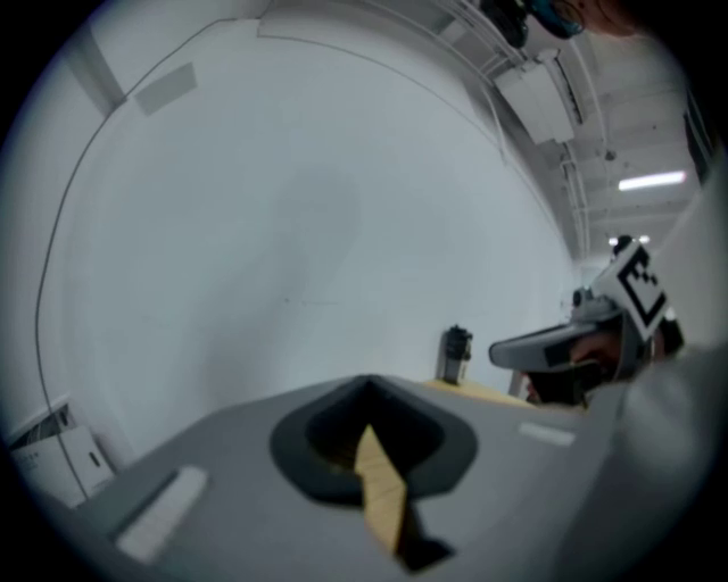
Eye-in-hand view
whats closer to the camera the point at (364, 318) or the point at (297, 239)
The point at (297, 239) sits closer.

Please tell me whether the point at (304, 216) or the point at (408, 234) is farther from the camera.
That would be the point at (408, 234).

Distance of the point at (362, 298) from the lens?
The depth is 0.432 meters.

